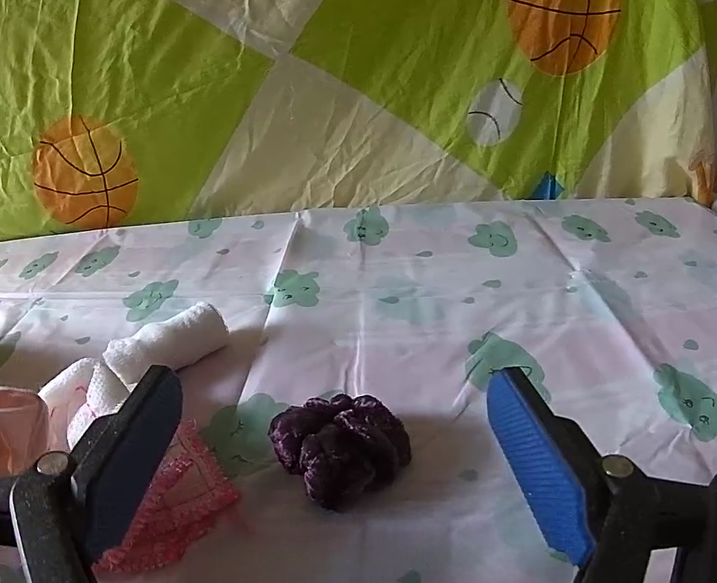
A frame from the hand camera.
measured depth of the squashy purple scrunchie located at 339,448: 6.8 in
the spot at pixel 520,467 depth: 3.7 in
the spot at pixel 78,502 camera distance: 2.5 in
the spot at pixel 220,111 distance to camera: 15.8 in
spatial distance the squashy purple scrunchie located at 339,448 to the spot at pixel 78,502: 4.7 in
